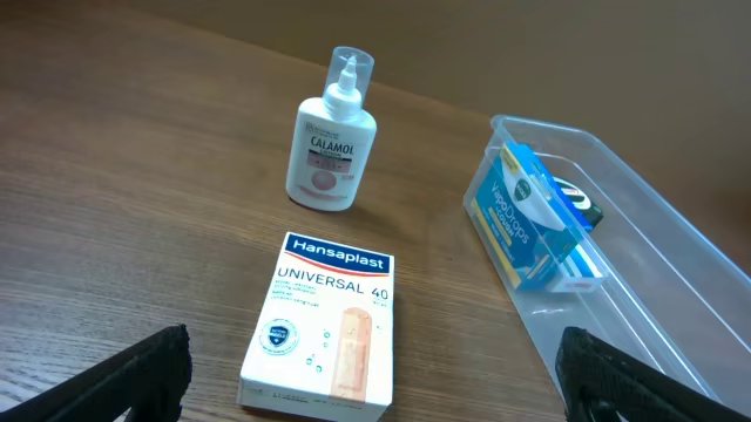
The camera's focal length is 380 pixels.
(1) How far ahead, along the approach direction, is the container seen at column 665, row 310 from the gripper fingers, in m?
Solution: Close to 0.166 m.
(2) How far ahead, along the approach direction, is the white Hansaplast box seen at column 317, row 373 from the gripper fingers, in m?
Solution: Close to 0.073 m.
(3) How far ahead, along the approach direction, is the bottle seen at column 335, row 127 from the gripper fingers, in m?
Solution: Close to 0.215 m.
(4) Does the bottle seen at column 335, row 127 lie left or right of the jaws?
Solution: It's left for the bottle seen at column 335, row 127.
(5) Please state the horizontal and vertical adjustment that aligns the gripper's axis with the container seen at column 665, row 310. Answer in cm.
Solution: To center the container seen at column 665, row 310 on the tool axis, the gripper moves 23.3 cm right and 13.1 cm down.
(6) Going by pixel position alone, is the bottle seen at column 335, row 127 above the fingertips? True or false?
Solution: True.
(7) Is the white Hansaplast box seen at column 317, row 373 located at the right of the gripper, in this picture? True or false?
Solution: false
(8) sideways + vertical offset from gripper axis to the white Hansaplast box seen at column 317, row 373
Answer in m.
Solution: Move the gripper 0.031 m left and 0.095 m down.
